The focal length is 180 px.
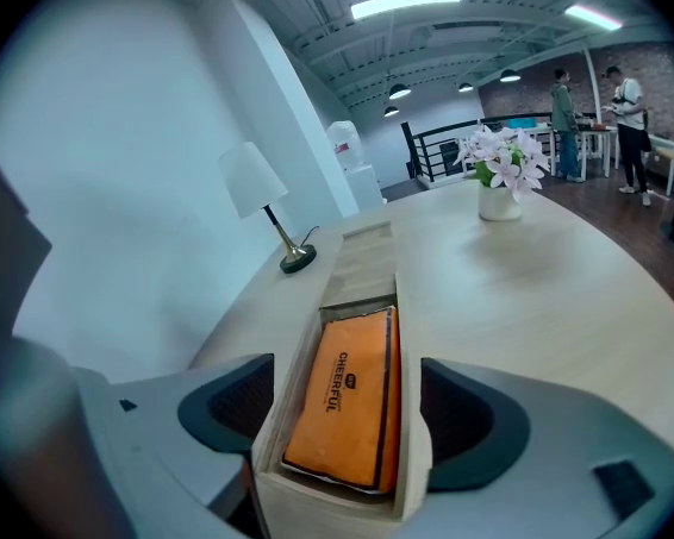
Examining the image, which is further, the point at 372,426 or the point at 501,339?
the point at 501,339

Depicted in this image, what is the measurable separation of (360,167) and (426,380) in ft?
5.667

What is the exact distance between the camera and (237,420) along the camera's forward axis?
5.1 cm

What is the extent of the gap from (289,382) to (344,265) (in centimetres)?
19.3

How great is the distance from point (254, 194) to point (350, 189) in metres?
1.251

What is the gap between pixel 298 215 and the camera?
1.105m

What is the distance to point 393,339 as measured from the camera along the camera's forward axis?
0.148 metres

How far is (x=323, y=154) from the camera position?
103.7cm

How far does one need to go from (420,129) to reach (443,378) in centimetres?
563.4

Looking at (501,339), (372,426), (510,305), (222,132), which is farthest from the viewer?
(222,132)

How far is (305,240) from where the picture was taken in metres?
0.729

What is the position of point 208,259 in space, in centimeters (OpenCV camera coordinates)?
(-42.3, -3.2, 53.1)

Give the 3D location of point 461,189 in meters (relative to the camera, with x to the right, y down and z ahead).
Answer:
(0.418, -0.274, 0.500)

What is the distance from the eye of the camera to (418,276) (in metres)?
0.303

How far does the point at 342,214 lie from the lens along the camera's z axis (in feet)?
3.532

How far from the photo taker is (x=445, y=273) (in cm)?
27.8

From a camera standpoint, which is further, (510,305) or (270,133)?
(270,133)

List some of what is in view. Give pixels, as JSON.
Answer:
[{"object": "long wooden box", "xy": [330, 518]}]
